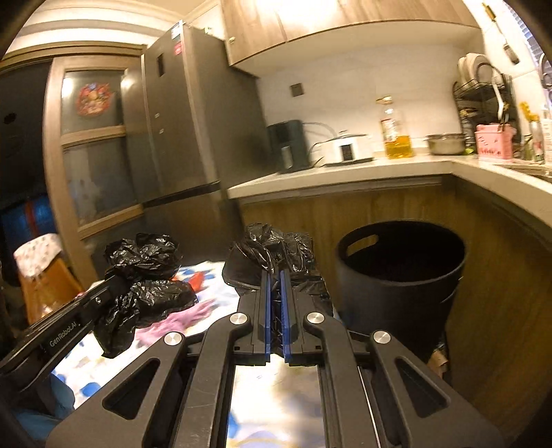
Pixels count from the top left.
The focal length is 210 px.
Seen from the camera, the spot at pixel (317,381) lies at a depth of 7.3 inches.
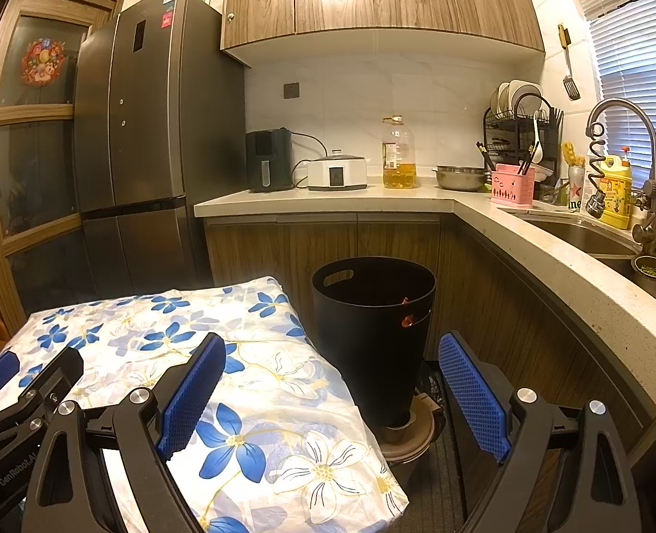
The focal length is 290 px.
Seen from the camera, the spot at pixel (270,68) lies at a depth of 51.4 inches.
